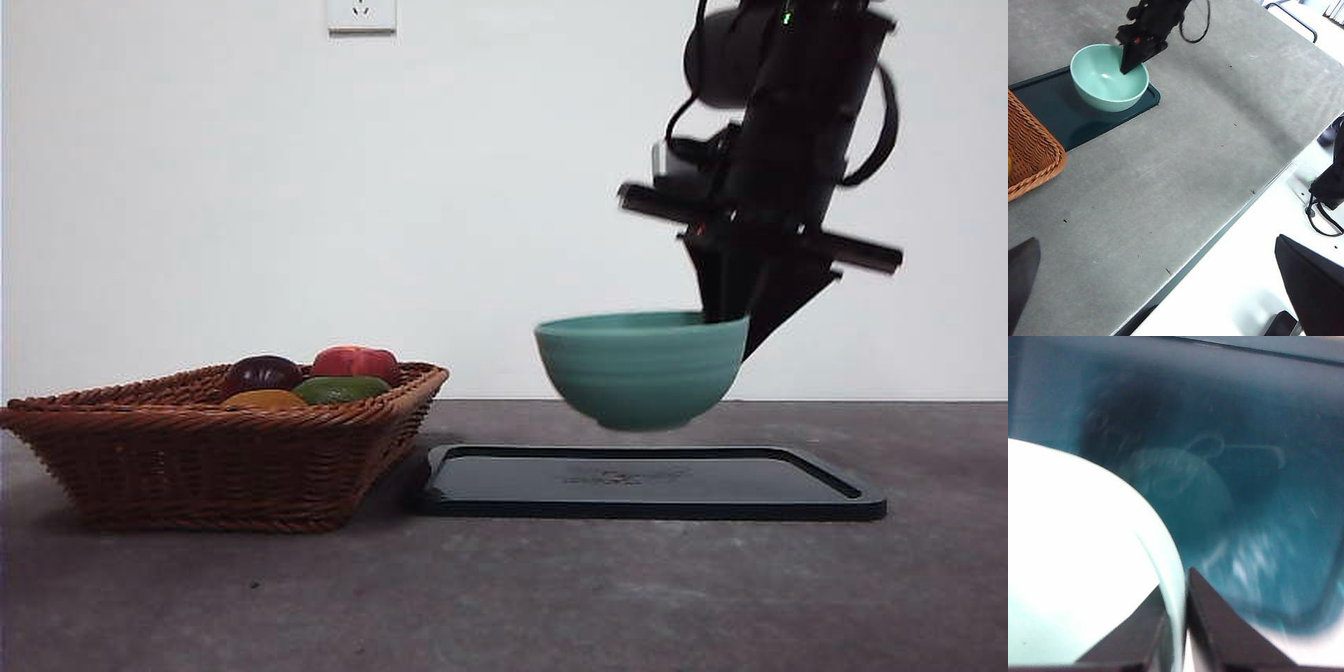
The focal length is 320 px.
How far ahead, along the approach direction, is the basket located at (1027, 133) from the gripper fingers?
33.5 cm.

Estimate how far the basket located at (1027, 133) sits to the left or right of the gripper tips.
About 18.7 cm left, I think.

